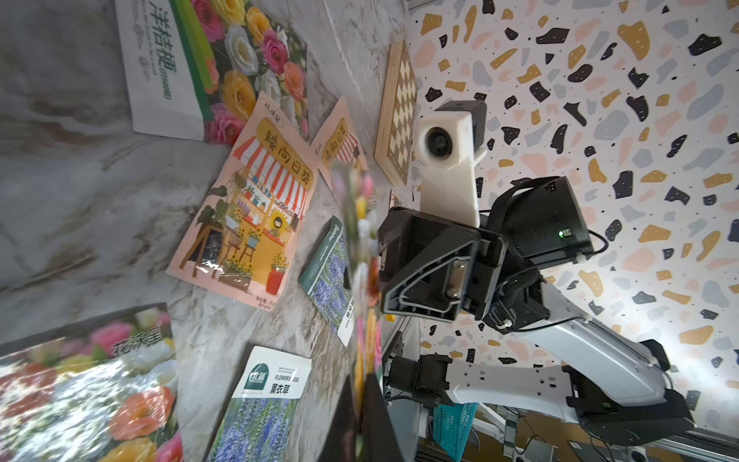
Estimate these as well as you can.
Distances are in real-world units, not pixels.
> Tell me how far it is between the spot at pixel (69, 70) and the spot at pixel (576, 23).
31.5 inches
> how far away is the spot at pixel (537, 41) from the camera in this shot
22.6 inches
> In this picture, how far from the camera is the spot at pixel (69, 70)?
5.3 inches
> depth from camera for the spot at pixel (278, 287)
10.7 inches
> What's the as-the-crow-flies distance from the spot at pixel (107, 57) to the spot at pixel (607, 263)?
35.1 inches
